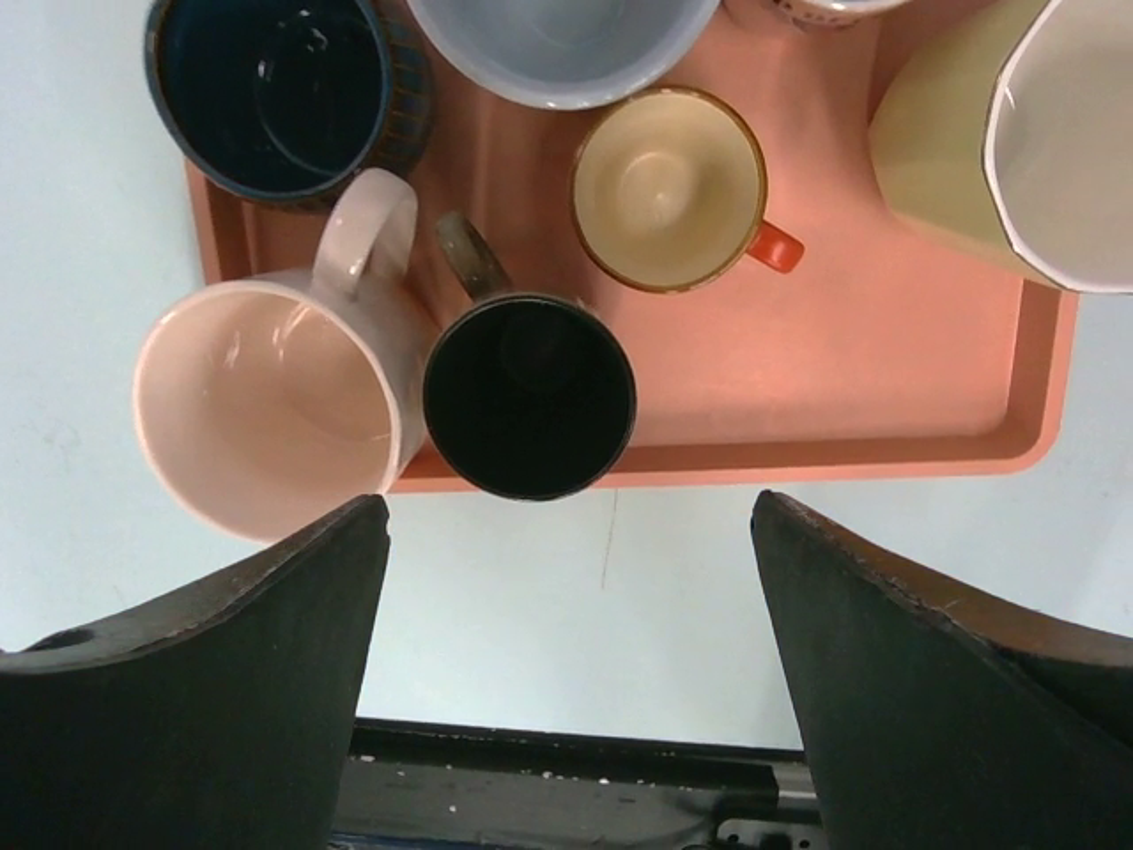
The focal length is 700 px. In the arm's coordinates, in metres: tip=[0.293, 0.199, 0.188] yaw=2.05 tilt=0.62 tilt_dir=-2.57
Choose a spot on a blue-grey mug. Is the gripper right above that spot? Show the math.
Blue-grey mug: at (285, 96)
Spot straight below the gripper: (591, 405)
Offset right in the image ≈ -0.120 m
Offset up in the image ≈ 0.111 m
Image right, in the arm's axes = (cos(yaw), sin(yaw)) = (cos(2.05), sin(2.05)) = (-0.461, 0.887)
Image up, in the arm's axes = (-sin(yaw), cos(yaw)) = (-0.887, -0.461)
Move = offset right · image right + offset up · image up = -0.120 · (-0.461, 0.887) + 0.111 · (-0.887, -0.461) = (-0.043, -0.158) m
Goal = tip + move = (0.293, 0.199) + (-0.043, -0.158) = (0.250, 0.041) m
Distance to move = √((-0.043)² + (-0.158)²) = 0.164 m
Lined up (within 0.02 m)? 0.164 ≥ 0.02, so no
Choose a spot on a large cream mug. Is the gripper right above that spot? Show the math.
Large cream mug: at (1013, 172)
Spot straight below the gripper: (591, 405)
Offset right in the image ≈ 0.155 m
Offset up in the image ≈ 0.079 m
Image right, in the arm's axes = (cos(yaw), sin(yaw)) = (cos(2.05), sin(2.05)) = (-0.461, 0.887)
Image up, in the arm's axes = (-sin(yaw), cos(yaw)) = (-0.887, -0.461)
Move = offset right · image right + offset up · image up = 0.155 · (-0.461, 0.887) + 0.079 · (-0.887, -0.461) = (-0.142, 0.101) m
Goal = tip + move = (0.293, 0.199) + (-0.142, 0.101) = (0.151, 0.300) m
Distance to move = √((-0.142)² + 0.101²) = 0.174 m
Lined up (within 0.02 m)? 0.174 ≥ 0.02, so no
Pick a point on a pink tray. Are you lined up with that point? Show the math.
Pink tray: at (898, 358)
Spot straight below the gripper: (591, 405)
Offset right in the image ≈ 0.128 m
Offset up in the image ≈ 0.006 m
Image right, in the arm's axes = (cos(yaw), sin(yaw)) = (cos(2.05), sin(2.05)) = (-0.461, 0.887)
Image up, in the arm's axes = (-sin(yaw), cos(yaw)) = (-0.887, -0.461)
Move = offset right · image right + offset up · image up = 0.128 · (-0.461, 0.887) + 0.006 · (-0.887, -0.461) = (-0.064, 0.111) m
Goal = tip + move = (0.293, 0.199) + (-0.064, 0.111) = (0.229, 0.310) m
Distance to move = √((-0.064)² + 0.111²) = 0.128 m
Lined up (within 0.02 m)? 0.128 ≥ 0.02, so no
